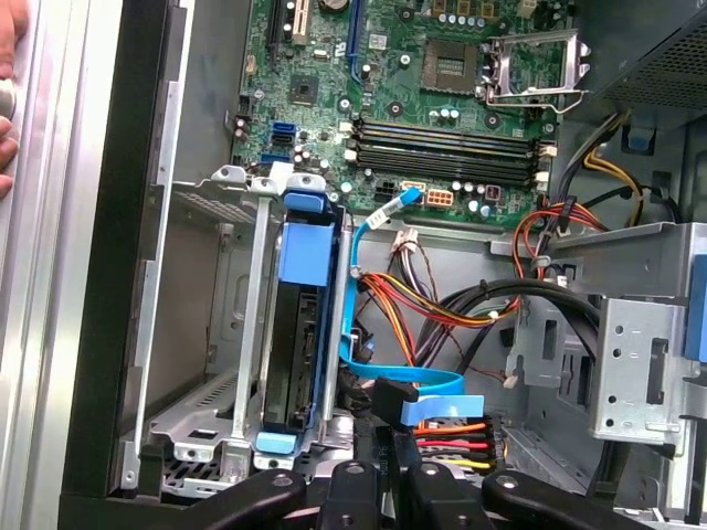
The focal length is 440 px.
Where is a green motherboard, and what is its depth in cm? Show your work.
Position in the image: (401, 82)
Edge pixels: (242, 85), (554, 115)
Size in the image = √((554 − 242)² + (115 − 85)²) = 313 px
Physical size ≈ 24.4 cm
Depth = focal length × physical size / size in the image = 440 × 24.4 / 313 = 34.3 cm
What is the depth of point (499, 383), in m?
0.348
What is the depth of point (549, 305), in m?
0.292
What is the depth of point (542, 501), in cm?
9.6
